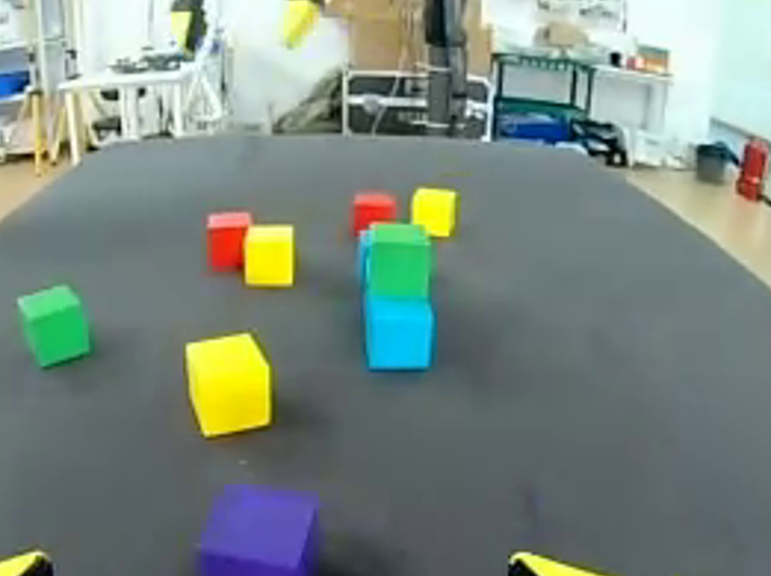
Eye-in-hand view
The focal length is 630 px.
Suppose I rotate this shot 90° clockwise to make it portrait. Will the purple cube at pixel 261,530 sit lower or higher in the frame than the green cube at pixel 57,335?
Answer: Lower.
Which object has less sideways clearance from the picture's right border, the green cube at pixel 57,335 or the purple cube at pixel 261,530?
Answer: The purple cube.
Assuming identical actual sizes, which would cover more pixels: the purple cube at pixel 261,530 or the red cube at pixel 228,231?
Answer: The purple cube.
